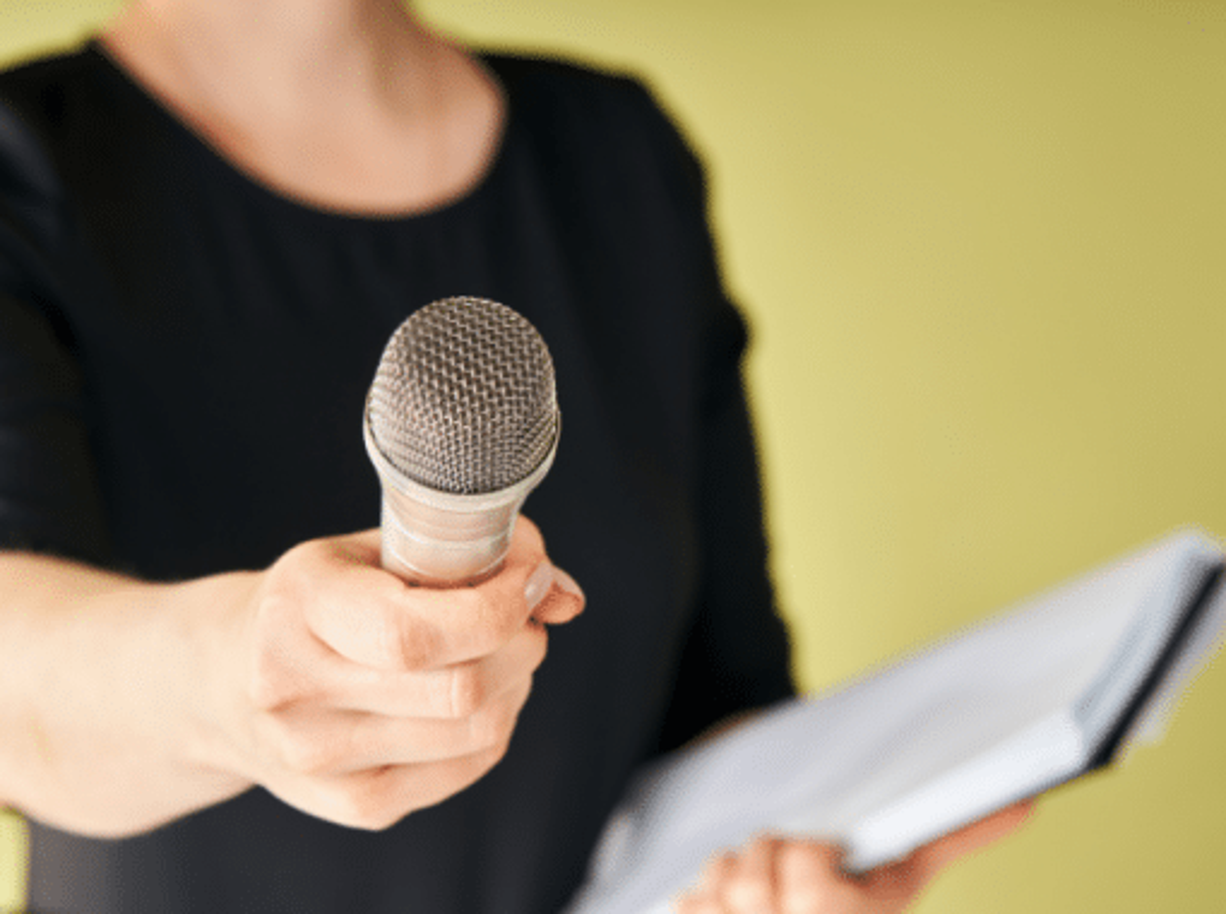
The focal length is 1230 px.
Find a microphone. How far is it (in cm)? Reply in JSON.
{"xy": [457, 436], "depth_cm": 31.6}
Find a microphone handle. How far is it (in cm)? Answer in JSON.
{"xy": [445, 525], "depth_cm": 31.6}
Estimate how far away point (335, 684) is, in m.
0.347
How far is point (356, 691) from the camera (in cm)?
34.8
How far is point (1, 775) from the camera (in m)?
0.454
